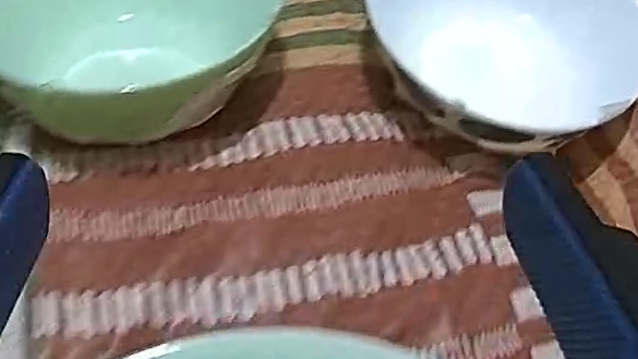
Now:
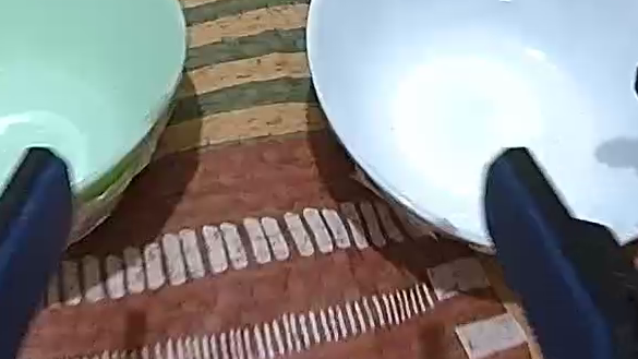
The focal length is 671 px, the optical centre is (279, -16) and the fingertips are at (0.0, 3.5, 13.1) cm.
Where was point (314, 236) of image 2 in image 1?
[367, 129]
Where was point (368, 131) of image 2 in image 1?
[405, 58]
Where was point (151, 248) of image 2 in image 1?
[250, 132]
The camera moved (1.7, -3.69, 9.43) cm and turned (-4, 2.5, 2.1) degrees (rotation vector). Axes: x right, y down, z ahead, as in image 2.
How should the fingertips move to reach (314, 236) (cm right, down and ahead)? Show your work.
In image 1: (367, 129)
Lens distortion: significant, but it mostly cancels in the depth
Without the rotation = (367, 129) rotated by (4, -2.5, -2.1) degrees = (341, 77)
Disparity in y = 77 − 236 = -159 px
Pixels from centre = 77 − (-16) = 93 px
Depth = (focal length × move down − pixels from centre × move ahead) / disparity = (671 × (-3.69) − 93 × 9.43) / (-159) = (-2475.99 − 876.99) / (-159) = -3352.98 / (-159) = 21.1 cm
Right of the camera ≈ 1.2 cm
Down from the camera ≈ 8.3 cm
From the fingertips = (right, down, depth) − fingertips = (1.2, 8.3, 21.1) − (0.0, 3.5, 13.1) = (1.2, 4.8, 8.0) cm
Between the fingers? no
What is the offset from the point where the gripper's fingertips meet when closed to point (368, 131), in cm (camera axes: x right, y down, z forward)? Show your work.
In image 1: (405, 58)
Lens distortion: small
Without the rotation = (405, 58) rotated by (4, -2.5, -2.1) degrees = (376, 6)
Disparity in y = 6 − 131 = -125 px
Pixels from centre = 6 − (-16) = 22 px
Depth = (focal length × move down − pixels from centre × move ahead) / disparity = (671 × (-3.69) − 22 × 9.43) / (-125) = (-2475.99 − 207.46) / (-125) = -2683.45 / (-125) = 21.5 cm
Right of the camera = (x − centre x) × depth / focal length = (368 − 279) × 21.5 / 671 = 2.9 cm
Down from the camera = (y − centre y) × depth / focal length = (131 − (-16)) × 21.5 / 671 = 4.7 cm
From the fingertips = (right, down, depth) − fingertips = (2.9, 4.7, 21.5) − (0.0, 3.5, 13.1) = (2.9, 1.2, 8.4) cm
Between the fingers? no
